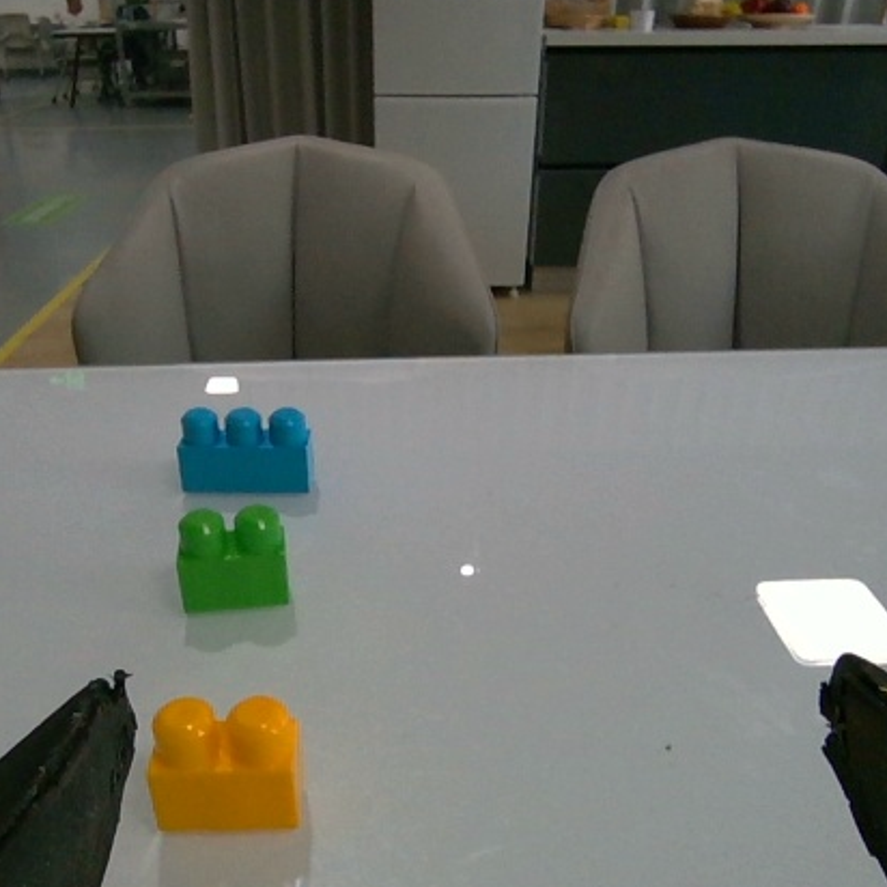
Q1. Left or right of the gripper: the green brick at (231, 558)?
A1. Left

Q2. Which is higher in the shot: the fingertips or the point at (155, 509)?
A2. The point at (155, 509)

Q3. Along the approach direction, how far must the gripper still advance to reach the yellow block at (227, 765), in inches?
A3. Around 7.1 in

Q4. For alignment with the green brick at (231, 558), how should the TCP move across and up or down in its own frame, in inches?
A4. Left 3.6 in, down 8.6 in

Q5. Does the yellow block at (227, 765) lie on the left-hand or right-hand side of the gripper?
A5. Left

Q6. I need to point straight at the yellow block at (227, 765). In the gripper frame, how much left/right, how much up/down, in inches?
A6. Left 2.9 in, down 8.6 in

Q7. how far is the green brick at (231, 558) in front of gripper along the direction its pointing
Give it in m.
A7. Around 0.333 m

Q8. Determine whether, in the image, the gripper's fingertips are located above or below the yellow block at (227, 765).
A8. Above

